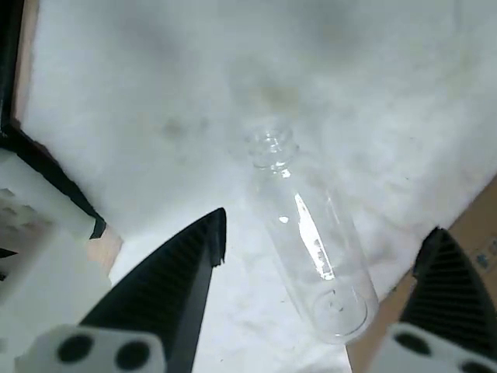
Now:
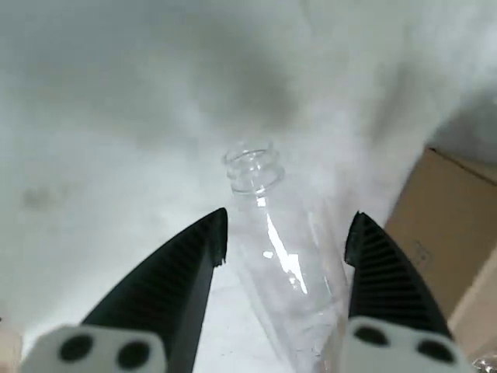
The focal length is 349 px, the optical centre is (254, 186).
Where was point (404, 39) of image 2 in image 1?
out of view
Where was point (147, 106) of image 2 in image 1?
[296, 75]
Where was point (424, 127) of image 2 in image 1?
out of view
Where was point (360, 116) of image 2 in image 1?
[471, 118]
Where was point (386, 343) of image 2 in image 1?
on the gripper
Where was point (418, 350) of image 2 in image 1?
on the gripper
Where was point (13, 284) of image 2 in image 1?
[144, 201]
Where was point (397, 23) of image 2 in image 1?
out of view
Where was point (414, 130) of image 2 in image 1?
out of view
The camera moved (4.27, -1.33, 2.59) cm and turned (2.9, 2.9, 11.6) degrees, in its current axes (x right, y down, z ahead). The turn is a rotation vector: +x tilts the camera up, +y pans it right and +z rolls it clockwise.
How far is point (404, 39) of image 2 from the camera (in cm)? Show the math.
Match in image 1: out of view, so can't triangulate
Depth by eye ≈ 14.2 cm
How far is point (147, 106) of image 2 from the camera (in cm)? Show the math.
Match in image 1: (296, 75)
Lens distortion: small
With the camera's turn undone = (296, 75) rotated by (-2.9, -2.9, -11.6) degrees = (257, 90)
Disparity in x = 257 − 147 = 110 px
Pixels from centre = 257 − 254 = 3 px
Depth = (focal length × move right − pixels from centre × move ahead) / disparity = (349 × 4.27 − 3 × 2.59) / 110 = (1490.23 − 7.77) / 110 = 1482.46 / 110 = 13.5 cm
